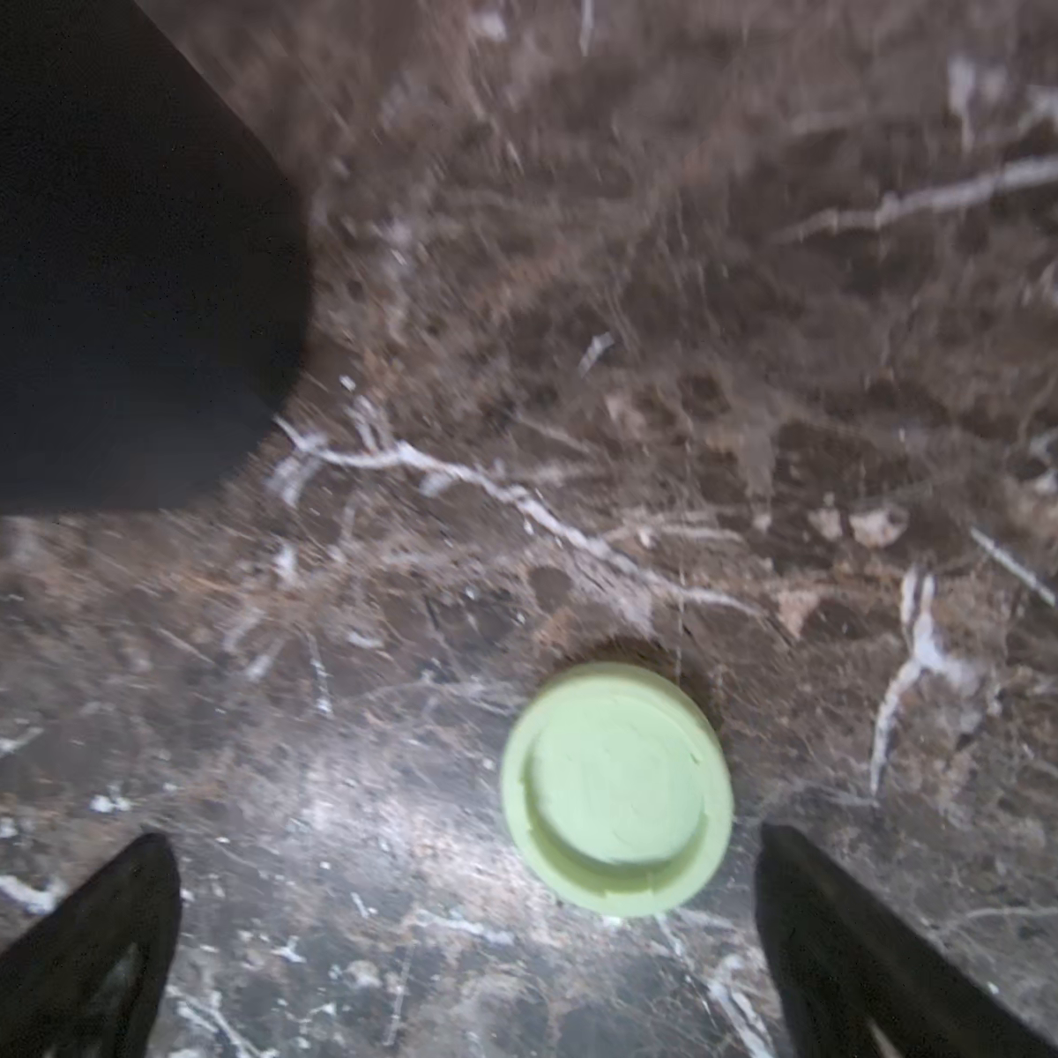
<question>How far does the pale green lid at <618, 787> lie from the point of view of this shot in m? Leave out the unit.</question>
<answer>0.22</answer>
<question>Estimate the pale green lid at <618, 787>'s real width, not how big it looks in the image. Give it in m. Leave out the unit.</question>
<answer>0.08</answer>
